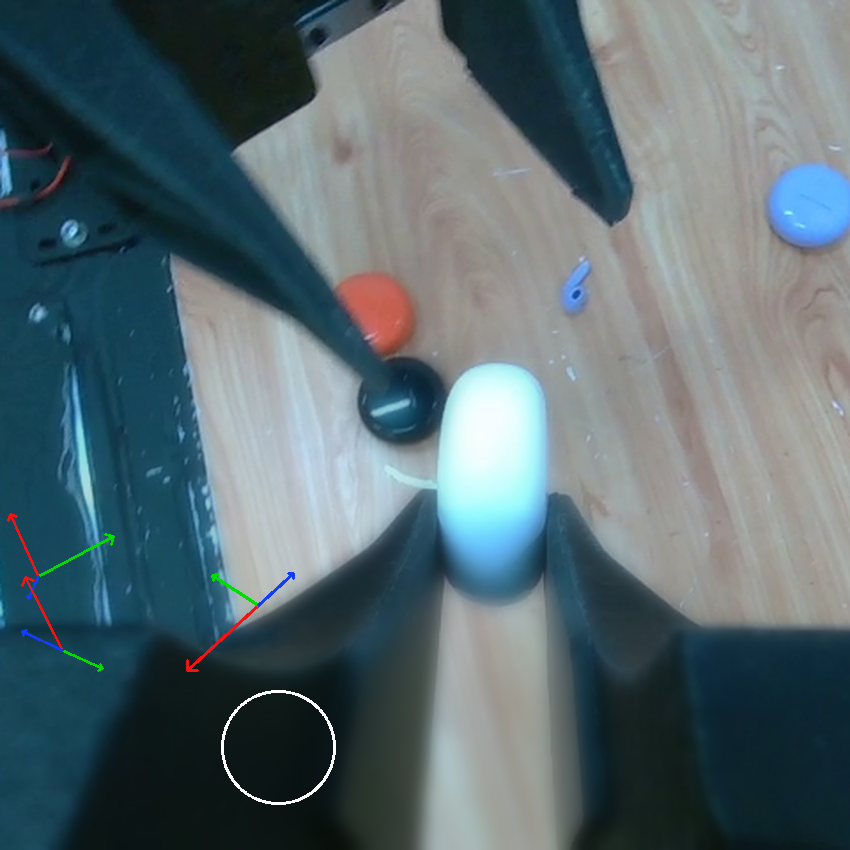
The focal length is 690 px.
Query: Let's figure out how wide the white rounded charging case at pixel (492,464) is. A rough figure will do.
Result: Roughly 2 cm
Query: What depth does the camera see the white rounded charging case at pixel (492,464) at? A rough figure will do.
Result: Roughly 12 cm
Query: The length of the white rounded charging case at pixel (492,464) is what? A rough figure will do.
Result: Roughly 5 cm
